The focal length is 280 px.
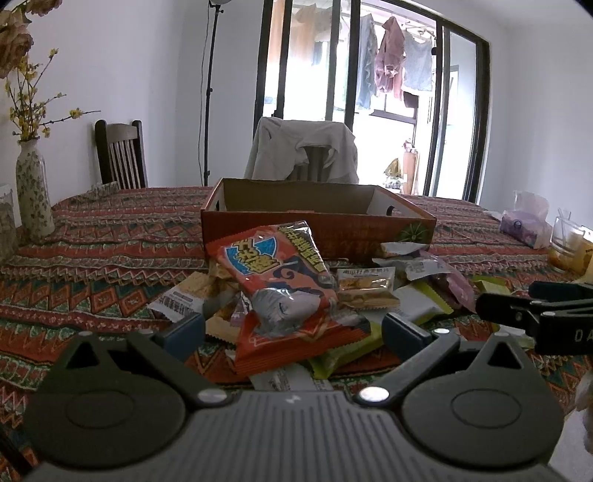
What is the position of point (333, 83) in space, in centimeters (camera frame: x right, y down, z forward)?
(31.2, -132.8, 197.1)

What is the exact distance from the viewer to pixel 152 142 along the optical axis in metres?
1.33

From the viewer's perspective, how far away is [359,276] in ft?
0.91

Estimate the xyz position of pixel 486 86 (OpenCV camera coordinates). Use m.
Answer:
(2.045, -1.711, 2.064)

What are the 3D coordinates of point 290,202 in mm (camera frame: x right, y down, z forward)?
(-10, -91, 560)

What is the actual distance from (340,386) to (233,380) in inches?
3.14

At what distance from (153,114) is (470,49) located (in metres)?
3.13

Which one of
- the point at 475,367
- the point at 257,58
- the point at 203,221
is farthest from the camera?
the point at 257,58

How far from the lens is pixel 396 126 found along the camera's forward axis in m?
3.66

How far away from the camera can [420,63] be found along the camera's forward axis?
8.331 ft

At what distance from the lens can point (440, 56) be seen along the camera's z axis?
1.92 metres

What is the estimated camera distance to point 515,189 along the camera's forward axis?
2150 mm

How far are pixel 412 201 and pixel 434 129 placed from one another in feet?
6.51

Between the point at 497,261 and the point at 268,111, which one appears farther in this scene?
the point at 268,111

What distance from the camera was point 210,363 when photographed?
19.8cm

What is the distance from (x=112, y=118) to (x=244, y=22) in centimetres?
144.8

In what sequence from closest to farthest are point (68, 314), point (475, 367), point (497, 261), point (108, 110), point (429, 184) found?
point (475, 367)
point (68, 314)
point (497, 261)
point (108, 110)
point (429, 184)

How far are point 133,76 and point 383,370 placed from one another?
1.38 meters

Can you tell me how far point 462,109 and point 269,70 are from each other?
2161 mm

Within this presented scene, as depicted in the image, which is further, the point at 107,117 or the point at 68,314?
the point at 107,117

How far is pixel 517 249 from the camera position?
486 mm

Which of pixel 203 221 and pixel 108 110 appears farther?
pixel 108 110

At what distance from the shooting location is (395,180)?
392.1 centimetres
